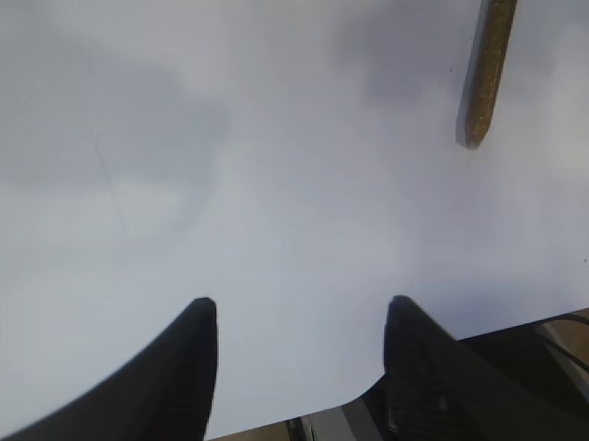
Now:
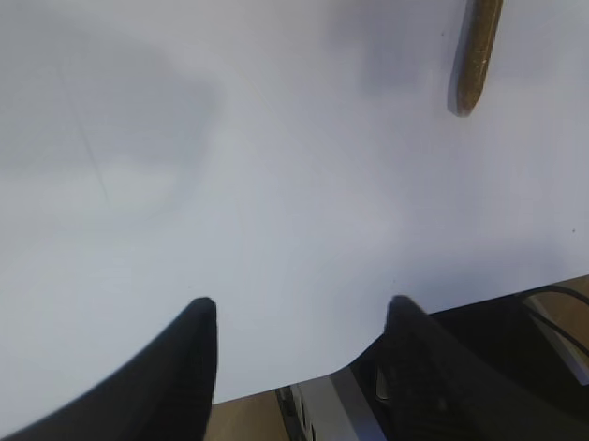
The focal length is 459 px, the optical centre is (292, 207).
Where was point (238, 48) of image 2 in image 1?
[250, 83]
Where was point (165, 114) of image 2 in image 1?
[178, 147]
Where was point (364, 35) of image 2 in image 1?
[373, 70]
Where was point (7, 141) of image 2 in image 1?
[24, 174]
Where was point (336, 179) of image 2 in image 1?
[346, 209]
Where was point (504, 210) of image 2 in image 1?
[514, 240]
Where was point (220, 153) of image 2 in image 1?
[231, 184]
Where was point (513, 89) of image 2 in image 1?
[521, 121]
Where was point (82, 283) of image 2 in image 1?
[94, 312]
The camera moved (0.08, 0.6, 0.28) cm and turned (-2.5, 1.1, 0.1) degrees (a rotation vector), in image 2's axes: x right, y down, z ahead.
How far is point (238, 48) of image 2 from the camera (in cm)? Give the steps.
In image 1: (250, 83)
Lens distortion: small
Without the rotation = (250, 83) rotated by (2.5, -1.1, -0.1) degrees = (240, 61)
Disparity in y = 61 − 48 = 13 px
Pixels from centre = 61 − 207 = -146 px
Depth = (focal length × move down − pixels from centre × move ahead) / disparity = (459 × 0.6 − (-146) × 0.28) / 13 = (275.4 − (-40.88)) / 13 = 316.28 / 13 = 24.3 cm
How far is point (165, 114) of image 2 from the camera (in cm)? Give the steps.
In image 1: (178, 147)
Lens distortion: small
Without the rotation = (178, 147) rotated by (2.5, -1.1, -0.1) degrees = (168, 126)
Disparity in y = 126 − 114 = 12 px
Pixels from centre = 126 − 207 = -81 px
Depth = (focal length × move down − pixels from centre × move ahead) / disparity = (459 × 0.6 − (-81) × 0.28) / 12 = (275.4 − (-22.68)) / 12 = 298.08 / 12 = 24.8 cm
